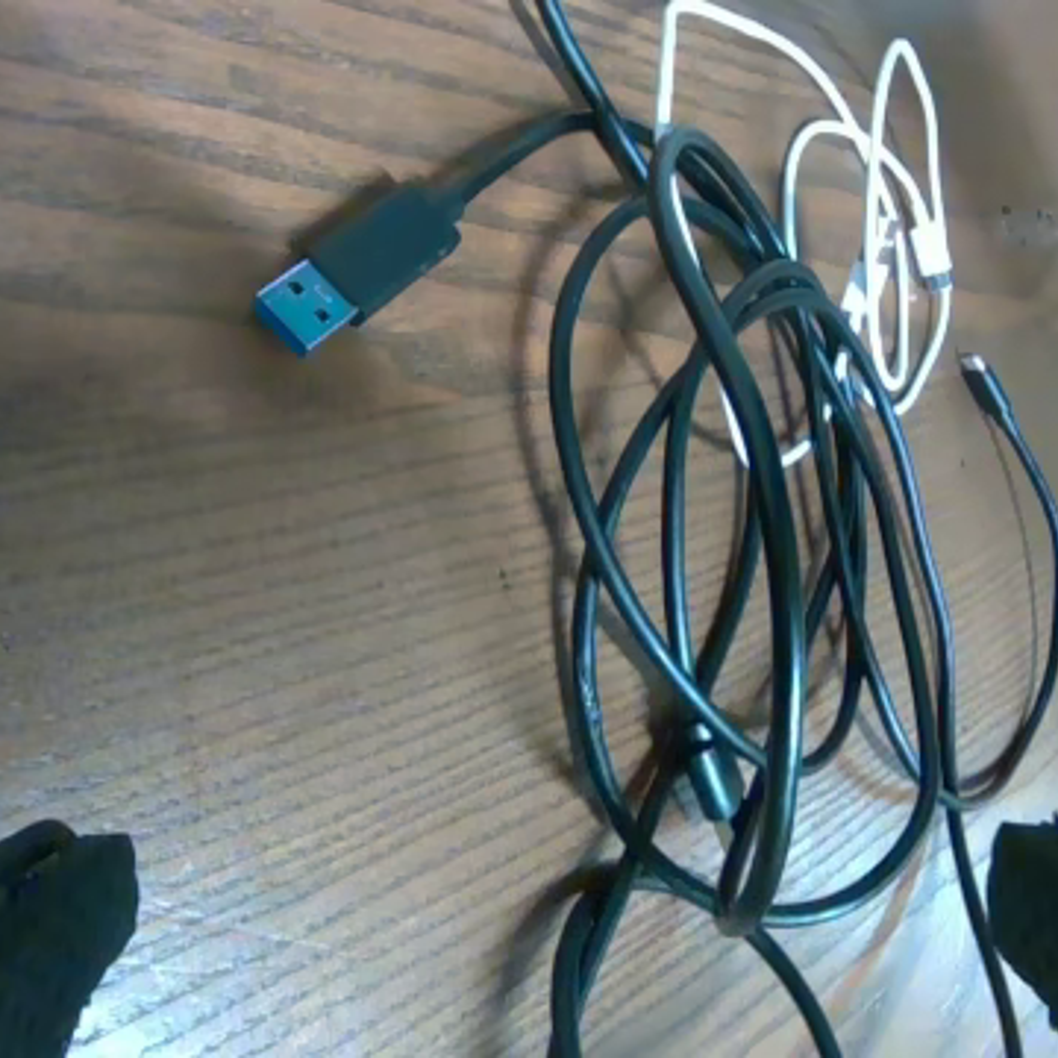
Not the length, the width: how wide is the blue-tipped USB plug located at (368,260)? Just about 1.5 cm.
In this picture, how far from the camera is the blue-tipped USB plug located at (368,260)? I'd say 16.8 cm.
